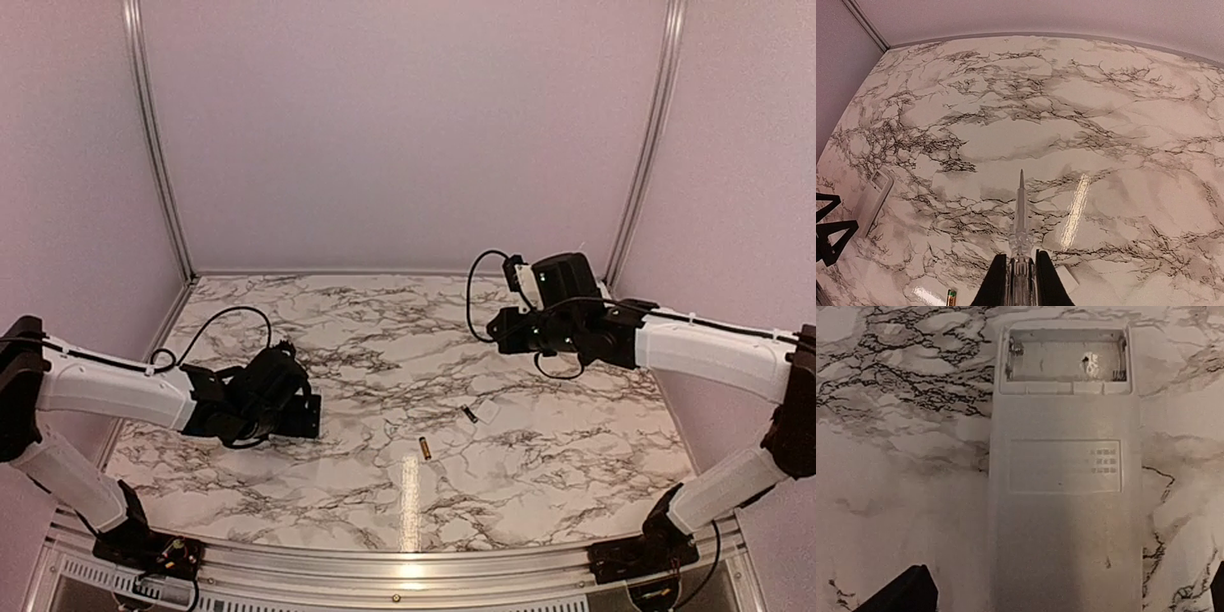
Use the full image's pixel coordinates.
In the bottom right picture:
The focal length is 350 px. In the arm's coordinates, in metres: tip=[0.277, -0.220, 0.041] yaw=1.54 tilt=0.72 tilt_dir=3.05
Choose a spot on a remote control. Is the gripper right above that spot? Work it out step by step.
Remote control: pixel (1064, 557)
Going straight down, the gripper lands at: (1072, 581)
Error right in the image ≈ -0.002 m
Error up in the image ≈ 0.009 m
Image right, in the arm's axes = (cos(yaw), sin(yaw)) = (cos(1.54), sin(1.54)) = (0.031, 1.000)
Image up, in the arm's axes = (-sin(yaw), cos(yaw)) = (-1.000, 0.031)
Move = error right × image right + error up × image up = -0.002 × (0.031, 1.000) + 0.009 × (-1.000, 0.031) = (-0.009, -0.002) m
Target = tip + move = (0.277, -0.220) + (-0.009, -0.002) = (0.268, -0.222) m
Distance to move = √((-0.009)² + (-0.002)²) = 0.009 m
Lined up (within 0.02 m)? 0.009 < 0.02, so yes
